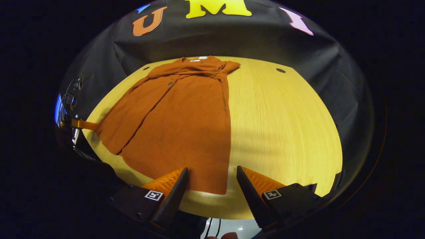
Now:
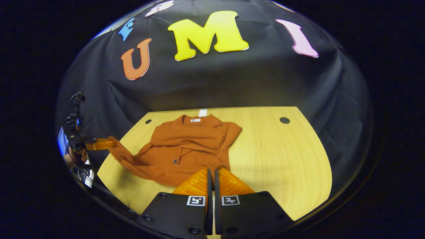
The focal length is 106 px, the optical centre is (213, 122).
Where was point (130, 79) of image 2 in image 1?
[137, 35]
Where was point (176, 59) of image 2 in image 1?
[187, 17]
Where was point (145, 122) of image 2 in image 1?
[143, 69]
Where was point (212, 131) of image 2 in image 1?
[211, 63]
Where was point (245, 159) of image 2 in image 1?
[244, 83]
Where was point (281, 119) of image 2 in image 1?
[277, 69]
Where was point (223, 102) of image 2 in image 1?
[223, 52]
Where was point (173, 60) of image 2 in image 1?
[183, 18]
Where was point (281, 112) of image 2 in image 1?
[278, 66]
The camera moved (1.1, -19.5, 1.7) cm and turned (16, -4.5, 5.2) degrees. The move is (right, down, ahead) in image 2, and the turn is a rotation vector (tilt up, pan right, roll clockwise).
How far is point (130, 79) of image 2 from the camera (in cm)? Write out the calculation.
In image 1: (137, 35)
Lens distortion: too large to triangulate
Estimated depth ≈ 51.0 cm
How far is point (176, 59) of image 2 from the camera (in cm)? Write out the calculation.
In image 1: (187, 17)
Lens distortion: too large to triangulate
Estimated depth ≈ 42.6 cm
